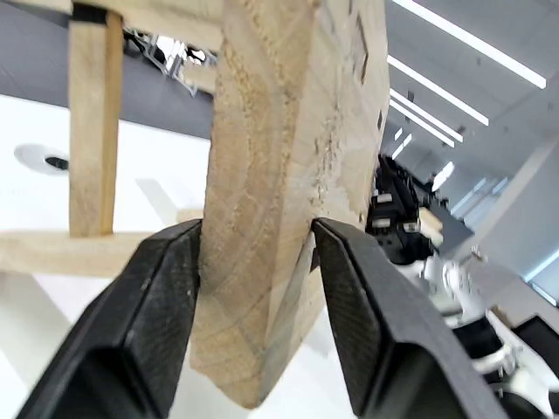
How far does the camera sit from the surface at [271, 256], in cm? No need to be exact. about 8 centimetres
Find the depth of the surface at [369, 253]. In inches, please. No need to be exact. about 3 inches
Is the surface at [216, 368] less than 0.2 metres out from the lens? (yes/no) yes
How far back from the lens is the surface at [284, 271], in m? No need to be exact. about 0.08 metres
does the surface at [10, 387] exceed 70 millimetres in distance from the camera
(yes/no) yes
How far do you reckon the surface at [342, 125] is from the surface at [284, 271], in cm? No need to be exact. about 6 centimetres
